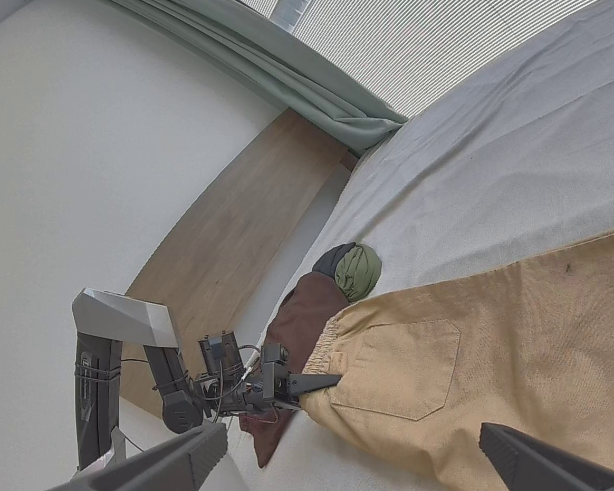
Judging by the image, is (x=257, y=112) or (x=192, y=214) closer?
(x=192, y=214)

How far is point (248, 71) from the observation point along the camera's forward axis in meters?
1.256

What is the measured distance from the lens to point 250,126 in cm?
134.1

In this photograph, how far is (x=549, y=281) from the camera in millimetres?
189

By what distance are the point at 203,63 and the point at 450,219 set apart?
1564 millimetres

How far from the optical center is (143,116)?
1140mm

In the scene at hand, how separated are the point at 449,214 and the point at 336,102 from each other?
1.039 meters

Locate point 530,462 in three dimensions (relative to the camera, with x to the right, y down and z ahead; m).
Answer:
(0.061, 0.060, 0.045)

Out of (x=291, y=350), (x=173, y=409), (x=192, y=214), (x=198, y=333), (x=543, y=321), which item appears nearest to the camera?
(x=543, y=321)

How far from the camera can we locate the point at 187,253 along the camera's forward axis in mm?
998

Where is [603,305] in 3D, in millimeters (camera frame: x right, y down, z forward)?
(233, 38, 136)

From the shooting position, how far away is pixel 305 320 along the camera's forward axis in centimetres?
56.4

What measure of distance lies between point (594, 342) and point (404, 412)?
0.595 ft

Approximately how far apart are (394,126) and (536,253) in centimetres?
113.4

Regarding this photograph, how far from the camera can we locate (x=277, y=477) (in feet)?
1.212

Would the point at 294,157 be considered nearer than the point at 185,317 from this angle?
No

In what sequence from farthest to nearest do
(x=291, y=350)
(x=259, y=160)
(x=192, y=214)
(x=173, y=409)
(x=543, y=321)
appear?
(x=259, y=160)
(x=192, y=214)
(x=291, y=350)
(x=173, y=409)
(x=543, y=321)

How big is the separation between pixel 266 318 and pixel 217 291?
8.37 inches

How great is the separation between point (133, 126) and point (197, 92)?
361mm

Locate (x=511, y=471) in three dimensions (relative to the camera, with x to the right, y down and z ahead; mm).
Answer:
(63, 70, 52)

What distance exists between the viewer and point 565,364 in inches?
5.49

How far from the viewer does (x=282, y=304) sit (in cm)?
72.4
